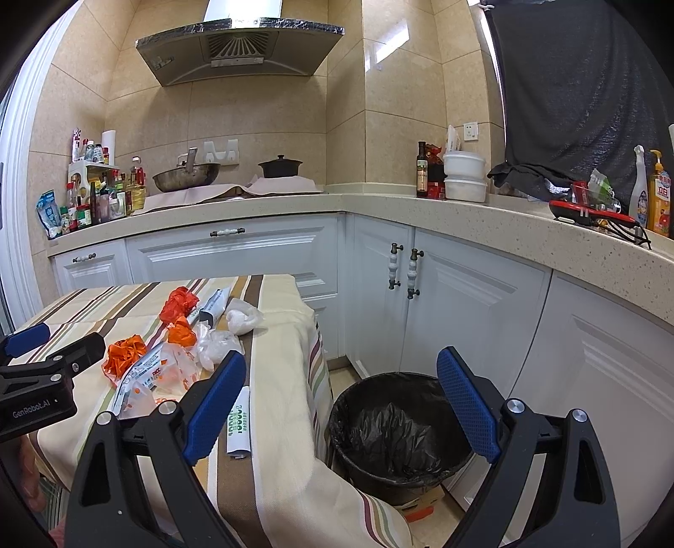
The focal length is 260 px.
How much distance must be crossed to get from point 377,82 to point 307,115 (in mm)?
523

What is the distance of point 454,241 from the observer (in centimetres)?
44.8

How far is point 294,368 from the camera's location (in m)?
0.279

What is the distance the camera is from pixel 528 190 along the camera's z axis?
676 millimetres

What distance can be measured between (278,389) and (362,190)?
0.882 m

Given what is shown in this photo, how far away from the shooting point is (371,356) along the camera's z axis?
872mm

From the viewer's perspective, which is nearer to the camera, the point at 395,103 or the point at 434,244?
the point at 434,244

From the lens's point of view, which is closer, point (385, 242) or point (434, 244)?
point (434, 244)

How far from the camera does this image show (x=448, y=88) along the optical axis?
90.6 cm

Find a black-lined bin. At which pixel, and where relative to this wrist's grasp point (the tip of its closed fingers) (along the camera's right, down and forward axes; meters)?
(400, 425), offset (0.125, 0.262, 0.347)

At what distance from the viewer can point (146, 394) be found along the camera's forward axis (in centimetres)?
15.8

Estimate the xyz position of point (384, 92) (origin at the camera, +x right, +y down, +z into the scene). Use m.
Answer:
(0.185, -0.798, 0.855)

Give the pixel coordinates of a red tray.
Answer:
(589, 210)

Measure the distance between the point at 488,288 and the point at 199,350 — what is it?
17.15 inches

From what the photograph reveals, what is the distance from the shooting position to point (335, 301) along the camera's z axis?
1016 mm

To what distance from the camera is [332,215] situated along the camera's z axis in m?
0.893

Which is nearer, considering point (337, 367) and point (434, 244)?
point (434, 244)

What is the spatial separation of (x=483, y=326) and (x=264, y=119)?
137.6cm

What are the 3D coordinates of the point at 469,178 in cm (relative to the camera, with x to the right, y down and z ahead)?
(47.7, -38.7, 81.8)
